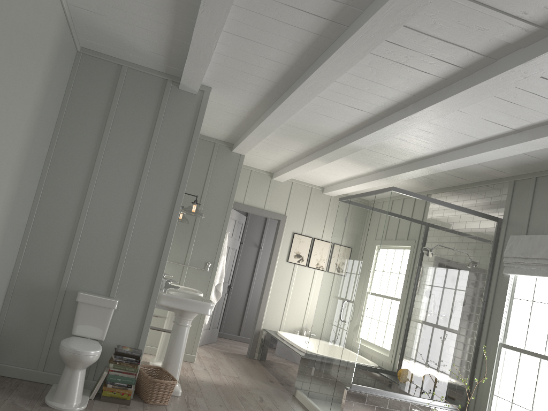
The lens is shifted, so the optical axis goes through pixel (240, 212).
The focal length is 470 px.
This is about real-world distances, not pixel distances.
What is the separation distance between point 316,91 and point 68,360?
2680mm

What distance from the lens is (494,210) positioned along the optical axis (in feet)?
15.8

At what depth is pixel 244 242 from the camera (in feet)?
27.7

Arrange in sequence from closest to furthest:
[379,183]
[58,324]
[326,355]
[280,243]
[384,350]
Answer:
1. [58,324]
2. [384,350]
3. [326,355]
4. [379,183]
5. [280,243]

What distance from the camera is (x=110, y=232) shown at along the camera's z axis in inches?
158

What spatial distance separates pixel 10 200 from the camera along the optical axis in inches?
128

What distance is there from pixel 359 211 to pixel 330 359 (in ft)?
5.13

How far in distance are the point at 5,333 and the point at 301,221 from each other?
458 cm

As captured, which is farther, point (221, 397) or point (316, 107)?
point (221, 397)

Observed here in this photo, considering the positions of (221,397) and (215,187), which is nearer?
(221,397)

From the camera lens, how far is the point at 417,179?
18.4 feet

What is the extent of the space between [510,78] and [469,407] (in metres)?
3.22

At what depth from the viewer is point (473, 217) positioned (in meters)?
4.65

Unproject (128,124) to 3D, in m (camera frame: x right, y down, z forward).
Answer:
(-0.97, -0.76, 4.09)

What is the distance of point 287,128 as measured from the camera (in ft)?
16.1

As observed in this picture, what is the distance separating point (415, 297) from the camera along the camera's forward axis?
14.7 ft

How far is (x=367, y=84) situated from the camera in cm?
343

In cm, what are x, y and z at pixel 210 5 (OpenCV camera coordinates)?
(-17, -118, 268)

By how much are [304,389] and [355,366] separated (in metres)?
1.15

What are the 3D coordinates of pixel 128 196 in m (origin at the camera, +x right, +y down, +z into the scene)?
(-0.97, -0.14, 4.06)

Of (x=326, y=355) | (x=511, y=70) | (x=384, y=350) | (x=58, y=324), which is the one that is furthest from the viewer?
(x=326, y=355)

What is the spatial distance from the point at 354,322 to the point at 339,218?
1.40m

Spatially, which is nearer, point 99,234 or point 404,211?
point 99,234
